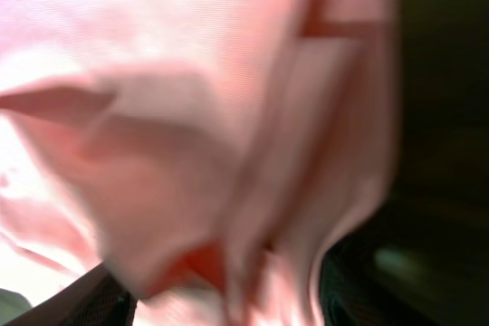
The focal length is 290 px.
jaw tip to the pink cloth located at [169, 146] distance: 0.05 meters
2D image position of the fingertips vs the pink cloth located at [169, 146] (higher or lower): lower
